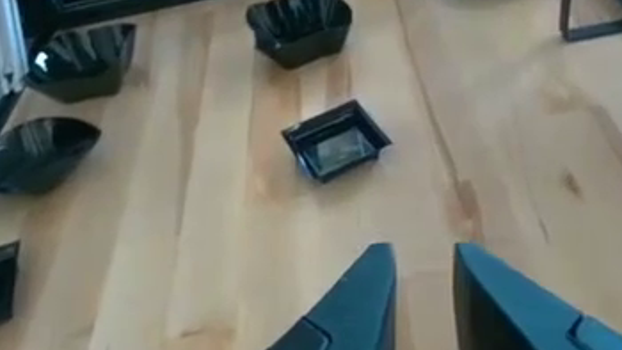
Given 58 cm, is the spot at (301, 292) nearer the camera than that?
yes

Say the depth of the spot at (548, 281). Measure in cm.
30.7 cm

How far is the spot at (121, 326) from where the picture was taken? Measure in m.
0.360 m

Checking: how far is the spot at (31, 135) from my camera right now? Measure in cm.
49.9 cm

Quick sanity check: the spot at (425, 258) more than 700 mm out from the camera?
no

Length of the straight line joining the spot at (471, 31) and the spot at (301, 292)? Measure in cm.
28.5 cm

